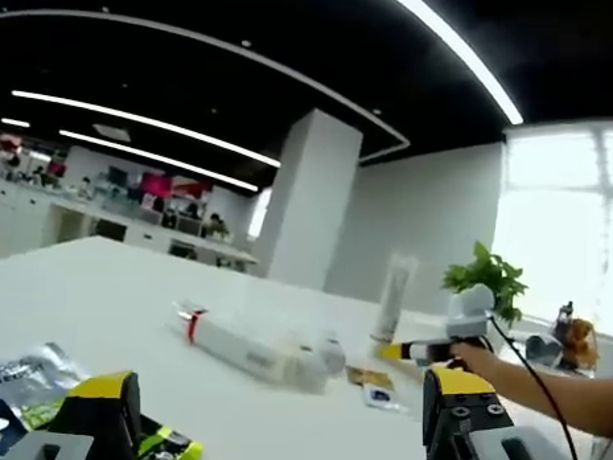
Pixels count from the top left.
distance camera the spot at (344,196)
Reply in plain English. 3317 millimeters.
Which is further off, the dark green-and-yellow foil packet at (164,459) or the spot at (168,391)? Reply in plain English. The spot at (168,391) is farther.
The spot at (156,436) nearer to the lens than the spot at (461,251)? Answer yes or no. Yes
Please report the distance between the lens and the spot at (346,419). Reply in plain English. I'd say 219 millimeters.
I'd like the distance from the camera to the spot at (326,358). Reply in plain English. It's about 328 millimeters away.
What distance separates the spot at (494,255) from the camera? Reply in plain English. Maybe 978 millimeters.
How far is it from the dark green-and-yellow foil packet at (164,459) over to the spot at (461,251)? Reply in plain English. Approximately 2887 millimeters.
